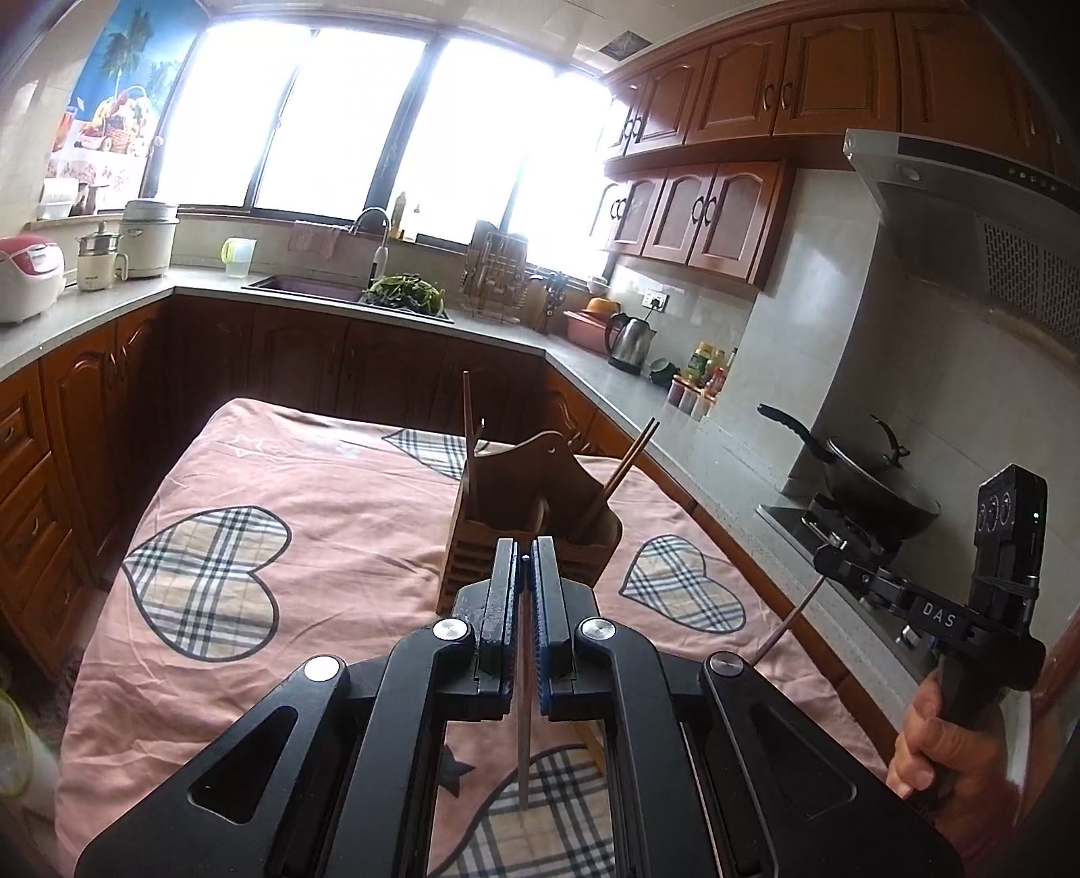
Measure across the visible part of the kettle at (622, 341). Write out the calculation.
Physical span ≈ 19.8 cm
Edge pixels: (604, 334), (648, 351)
Span in the image = √((648 − 604)² + (351 − 334)²) = 47 px
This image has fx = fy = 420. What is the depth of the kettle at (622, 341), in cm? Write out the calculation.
Depth = focal length × physical span / span in the image = 420 × 19.8 / 47 = 176.9 cm
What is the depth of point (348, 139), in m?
1.540
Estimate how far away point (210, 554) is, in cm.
32.4
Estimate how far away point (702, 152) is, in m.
1.062
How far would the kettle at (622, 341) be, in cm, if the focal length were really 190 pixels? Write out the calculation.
Depth = focal length × physical span / span in the image = 190 × 19.8 / 47 = 80.0 cm
